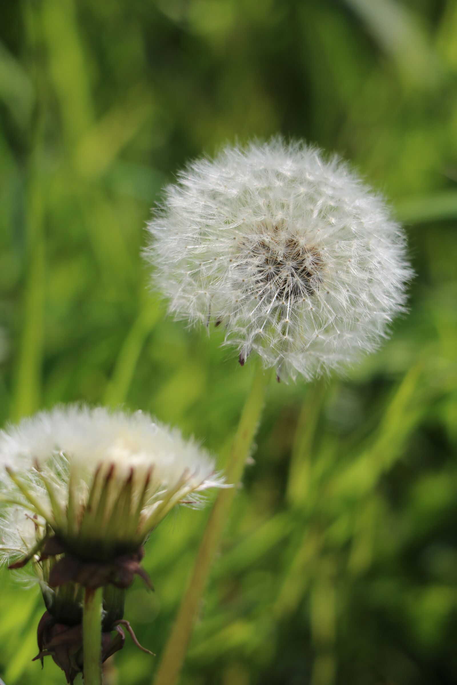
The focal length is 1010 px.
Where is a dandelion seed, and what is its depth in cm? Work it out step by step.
Position in the image: (281, 255)
Endpoints: (164, 200), (396, 313)
Span in the image = √((396 − 164)² + (313 − 200)²) = 258 px
Real span ≈ 4.3 cm
Depth = focal length × real span / span in the image = 1010 × 4.3 / 258 = 16.8 cm
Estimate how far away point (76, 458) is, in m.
0.132
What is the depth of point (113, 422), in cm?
13.6
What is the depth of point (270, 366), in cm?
15.4
